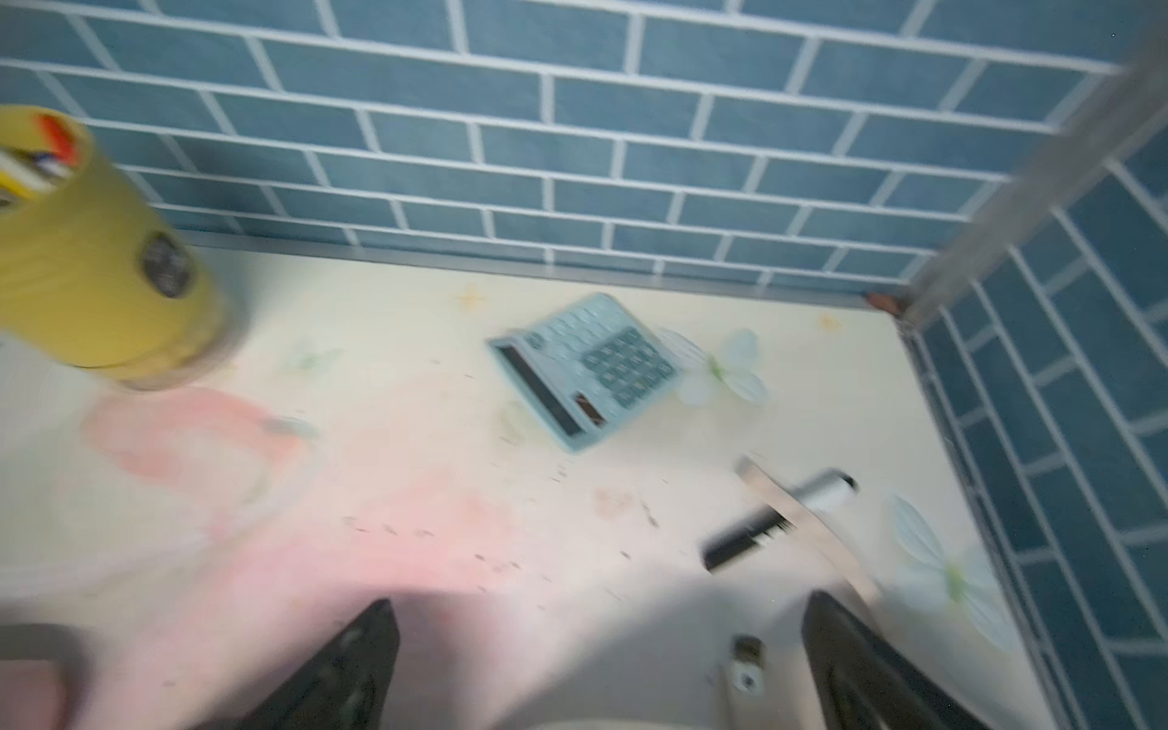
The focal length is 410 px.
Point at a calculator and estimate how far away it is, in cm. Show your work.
Location: (586, 366)
Endpoints: (553, 315), (626, 421)
Span in the image = sqrt((626 - 553)**2 + (421 - 315)**2) = 129 px
Real span ~ 11.9 cm
Distance from the camera = focal length * real span / span in the image = 410 * 11.9 / 129 = 37.8 cm
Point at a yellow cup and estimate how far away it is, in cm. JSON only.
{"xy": [111, 297], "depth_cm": 27.2}
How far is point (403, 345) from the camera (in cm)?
38.9
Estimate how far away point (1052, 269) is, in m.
0.370
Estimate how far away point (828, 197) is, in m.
0.396
